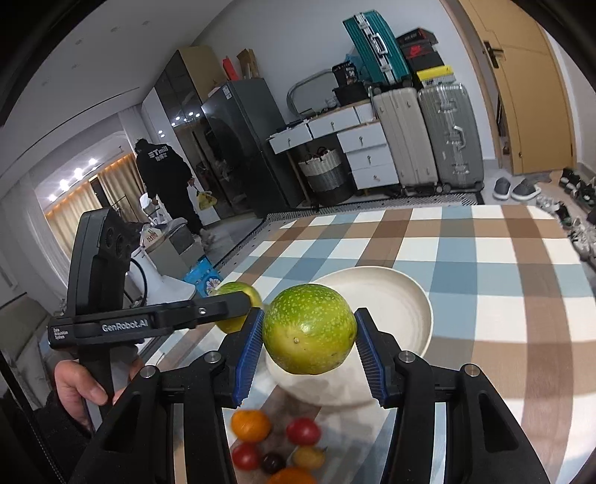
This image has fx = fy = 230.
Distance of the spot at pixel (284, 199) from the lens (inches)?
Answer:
about 85.4 inches
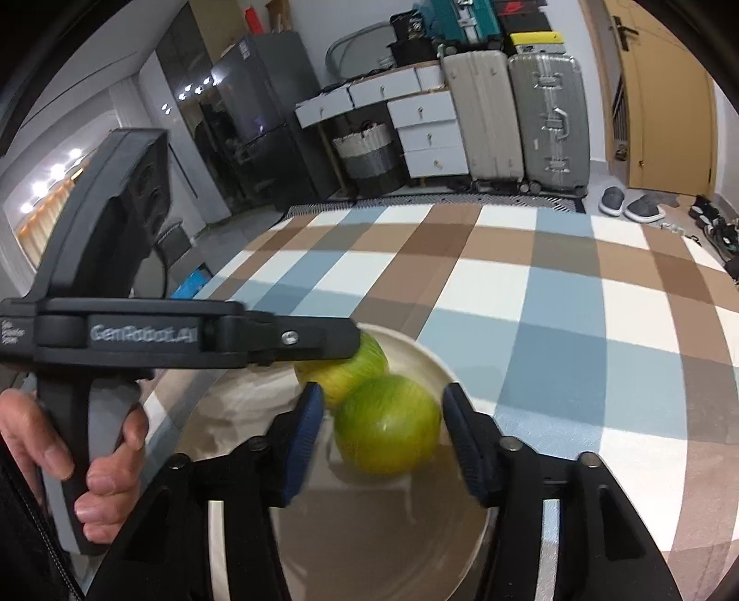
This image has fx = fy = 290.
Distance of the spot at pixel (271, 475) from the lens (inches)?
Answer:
about 2.6 inches
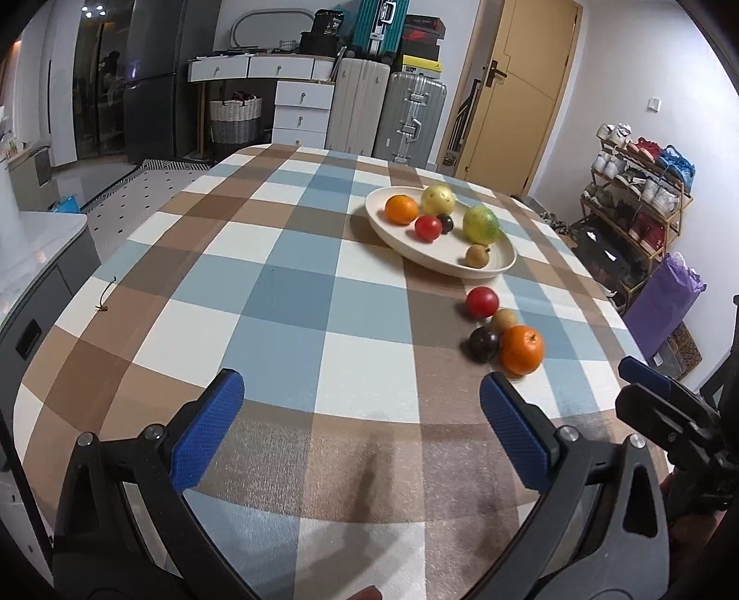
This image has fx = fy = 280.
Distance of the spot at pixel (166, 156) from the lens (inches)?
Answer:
about 59.9 inches
